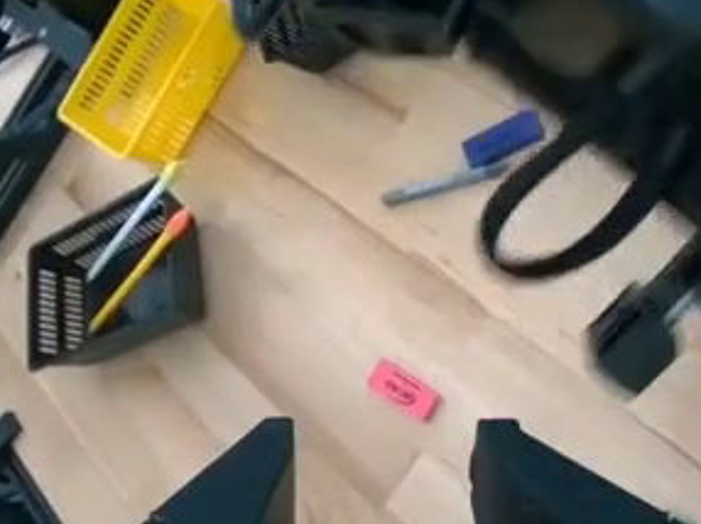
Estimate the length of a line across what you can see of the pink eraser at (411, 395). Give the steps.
Actual size: about 4.5 cm
Edges: (376, 372), (433, 410)
Apparent size = sqrt((433 - 376)^2 + (410 - 372)^2) = 69 px
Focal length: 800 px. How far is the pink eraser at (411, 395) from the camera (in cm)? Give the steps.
Depth = focal length * actual size / apparent size = 800 * 4.5 / 69 = 52.2 cm
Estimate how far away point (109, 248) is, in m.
0.648
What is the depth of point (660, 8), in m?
0.206
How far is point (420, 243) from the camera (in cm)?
52.2
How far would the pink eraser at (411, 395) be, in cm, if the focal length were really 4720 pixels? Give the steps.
Depth = focal length * actual size / apparent size = 4720 * 4.5 / 69 = 307.8 cm
